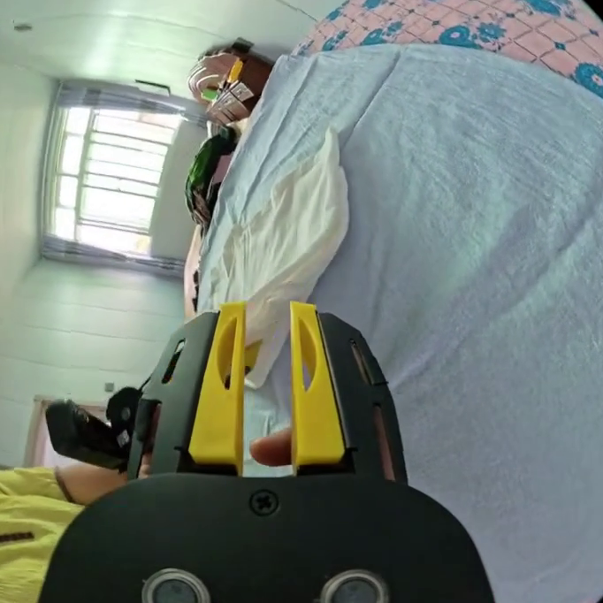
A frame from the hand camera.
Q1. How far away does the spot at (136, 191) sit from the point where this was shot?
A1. 2.795m

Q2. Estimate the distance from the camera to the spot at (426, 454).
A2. 0.157m

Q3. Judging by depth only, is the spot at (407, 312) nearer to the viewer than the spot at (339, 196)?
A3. Yep

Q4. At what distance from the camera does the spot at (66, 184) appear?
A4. 2.219m

